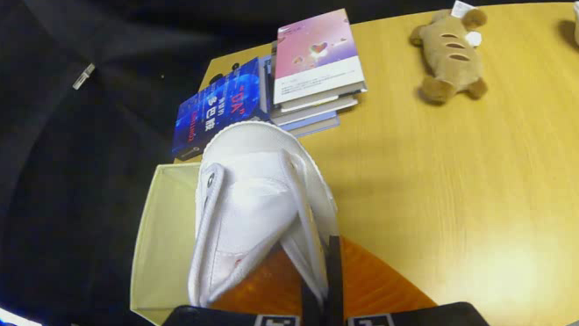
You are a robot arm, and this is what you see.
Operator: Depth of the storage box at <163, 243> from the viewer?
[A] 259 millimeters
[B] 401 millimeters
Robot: B
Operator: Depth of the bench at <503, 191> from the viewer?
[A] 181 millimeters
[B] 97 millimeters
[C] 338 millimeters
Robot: C
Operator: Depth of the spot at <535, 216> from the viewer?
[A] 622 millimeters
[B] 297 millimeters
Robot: B
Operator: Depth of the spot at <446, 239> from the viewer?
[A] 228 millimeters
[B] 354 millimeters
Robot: B
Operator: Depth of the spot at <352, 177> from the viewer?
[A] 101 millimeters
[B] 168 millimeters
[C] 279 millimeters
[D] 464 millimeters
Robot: D
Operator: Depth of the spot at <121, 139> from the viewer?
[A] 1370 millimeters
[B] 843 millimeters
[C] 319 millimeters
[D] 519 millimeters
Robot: B
